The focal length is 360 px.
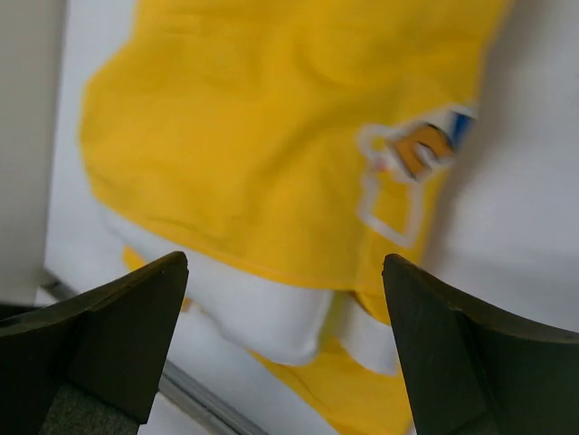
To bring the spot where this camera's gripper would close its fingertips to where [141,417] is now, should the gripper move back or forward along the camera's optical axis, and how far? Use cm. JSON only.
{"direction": "back", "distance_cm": 4.2}

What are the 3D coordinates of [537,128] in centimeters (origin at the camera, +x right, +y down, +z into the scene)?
(18.1, -6.5, 26.5)

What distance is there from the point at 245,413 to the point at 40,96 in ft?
2.196

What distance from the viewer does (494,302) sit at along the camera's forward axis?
28.3cm

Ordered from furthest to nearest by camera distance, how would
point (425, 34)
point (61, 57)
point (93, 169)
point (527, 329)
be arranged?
point (61, 57) → point (93, 169) → point (425, 34) → point (527, 329)

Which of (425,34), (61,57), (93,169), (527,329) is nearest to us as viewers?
(527,329)

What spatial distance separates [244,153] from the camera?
0.954 ft

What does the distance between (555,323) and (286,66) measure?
10.99 inches

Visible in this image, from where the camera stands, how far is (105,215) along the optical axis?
16.03 inches

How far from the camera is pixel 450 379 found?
0.083 m

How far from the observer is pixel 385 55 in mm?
242

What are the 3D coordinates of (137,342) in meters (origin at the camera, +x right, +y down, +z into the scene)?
(-0.047, 0.038, 0.104)

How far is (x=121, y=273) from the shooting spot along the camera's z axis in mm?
575

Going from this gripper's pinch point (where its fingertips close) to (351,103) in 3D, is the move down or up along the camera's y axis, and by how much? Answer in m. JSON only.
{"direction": "up", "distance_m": 0.098}

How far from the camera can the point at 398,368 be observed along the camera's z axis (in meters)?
0.286

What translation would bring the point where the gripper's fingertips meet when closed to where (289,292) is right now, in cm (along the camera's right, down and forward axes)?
(0.0, 4.2, 13.4)

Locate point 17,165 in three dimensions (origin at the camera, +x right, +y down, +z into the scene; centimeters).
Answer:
(-52.6, -9.3, 65.9)

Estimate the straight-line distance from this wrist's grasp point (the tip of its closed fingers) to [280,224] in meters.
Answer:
0.132

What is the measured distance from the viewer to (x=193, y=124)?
0.319 meters

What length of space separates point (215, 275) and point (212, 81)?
0.553 ft

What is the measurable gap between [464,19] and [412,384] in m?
0.219

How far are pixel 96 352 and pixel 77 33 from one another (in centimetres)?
74.9

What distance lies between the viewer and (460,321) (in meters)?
0.079

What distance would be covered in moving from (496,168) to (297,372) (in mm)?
282

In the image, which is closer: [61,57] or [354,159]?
[354,159]

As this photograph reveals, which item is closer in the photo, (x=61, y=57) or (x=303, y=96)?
(x=303, y=96)
